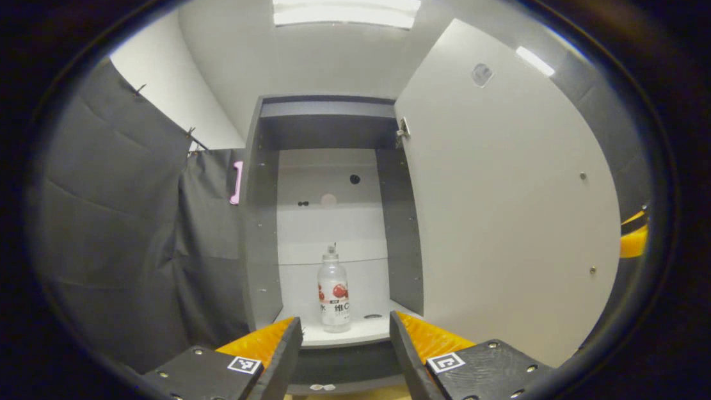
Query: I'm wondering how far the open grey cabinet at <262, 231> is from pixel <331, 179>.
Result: 0.356 metres
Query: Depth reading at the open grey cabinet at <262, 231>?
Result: 0.462 metres
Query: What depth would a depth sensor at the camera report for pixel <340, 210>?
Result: 0.709 metres
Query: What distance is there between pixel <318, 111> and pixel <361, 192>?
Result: 0.361 metres
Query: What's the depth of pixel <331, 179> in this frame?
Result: 0.739 metres
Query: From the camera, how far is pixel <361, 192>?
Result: 0.744 metres
